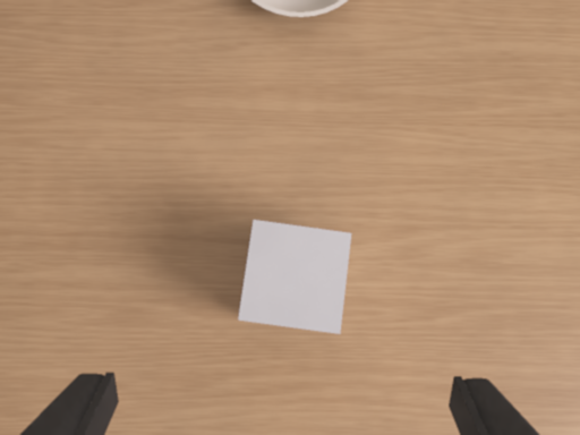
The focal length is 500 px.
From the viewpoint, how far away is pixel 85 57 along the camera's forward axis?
317 millimetres

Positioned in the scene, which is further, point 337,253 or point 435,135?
point 435,135

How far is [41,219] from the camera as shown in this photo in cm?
29.7

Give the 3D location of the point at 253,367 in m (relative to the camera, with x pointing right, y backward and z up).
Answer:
(-0.021, -0.286, -0.086)

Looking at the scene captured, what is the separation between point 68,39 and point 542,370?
0.35m

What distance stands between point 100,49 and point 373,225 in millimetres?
206

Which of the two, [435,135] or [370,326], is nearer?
[370,326]

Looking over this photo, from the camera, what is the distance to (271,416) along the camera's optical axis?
281 millimetres

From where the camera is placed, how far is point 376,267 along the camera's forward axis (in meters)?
0.30

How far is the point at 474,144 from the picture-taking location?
31.5 cm

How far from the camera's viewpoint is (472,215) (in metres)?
0.31

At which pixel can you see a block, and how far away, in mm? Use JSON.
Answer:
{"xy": [296, 276], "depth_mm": 246}

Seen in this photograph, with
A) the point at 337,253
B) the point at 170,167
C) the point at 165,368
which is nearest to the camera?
the point at 337,253

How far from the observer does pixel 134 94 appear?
1.029 feet

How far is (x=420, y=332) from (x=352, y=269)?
2.12 inches

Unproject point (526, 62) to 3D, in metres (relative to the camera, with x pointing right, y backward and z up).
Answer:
(0.155, -0.327, 0.101)

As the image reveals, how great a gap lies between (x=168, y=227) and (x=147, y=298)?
43mm

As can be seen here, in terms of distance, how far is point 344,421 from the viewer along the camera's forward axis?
0.28 meters
